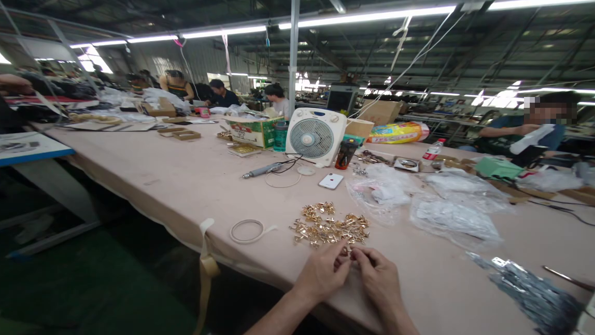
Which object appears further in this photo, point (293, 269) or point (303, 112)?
point (303, 112)

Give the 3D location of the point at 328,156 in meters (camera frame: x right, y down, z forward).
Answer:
(0.163, -0.076, 0.839)

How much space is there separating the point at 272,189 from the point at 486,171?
1.17 m

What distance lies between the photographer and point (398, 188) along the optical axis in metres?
0.62

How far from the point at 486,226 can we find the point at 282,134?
3.352ft

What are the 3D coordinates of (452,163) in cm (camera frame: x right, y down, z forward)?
(93.8, -3.0, 94.6)

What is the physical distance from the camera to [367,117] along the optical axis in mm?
2046

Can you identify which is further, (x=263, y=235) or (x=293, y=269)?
(x=263, y=235)

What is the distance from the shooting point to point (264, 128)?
0.96 m

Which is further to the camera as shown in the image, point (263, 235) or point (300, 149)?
point (300, 149)

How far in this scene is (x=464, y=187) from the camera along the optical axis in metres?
0.72

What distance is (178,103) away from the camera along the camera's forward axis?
184.6 centimetres

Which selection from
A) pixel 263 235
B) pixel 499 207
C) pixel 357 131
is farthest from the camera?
pixel 357 131

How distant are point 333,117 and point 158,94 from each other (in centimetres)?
198.9

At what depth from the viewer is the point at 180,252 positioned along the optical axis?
1058 millimetres

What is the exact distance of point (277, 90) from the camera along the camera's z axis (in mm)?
2065

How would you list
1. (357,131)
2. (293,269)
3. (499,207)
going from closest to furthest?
(293,269) < (499,207) < (357,131)

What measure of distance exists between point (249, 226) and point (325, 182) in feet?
1.27

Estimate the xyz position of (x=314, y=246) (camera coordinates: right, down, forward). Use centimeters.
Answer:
(4.6, 27.2, 41.6)

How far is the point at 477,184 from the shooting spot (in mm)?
730

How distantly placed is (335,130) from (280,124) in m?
0.39

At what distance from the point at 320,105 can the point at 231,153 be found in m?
5.78

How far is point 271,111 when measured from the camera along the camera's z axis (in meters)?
0.96
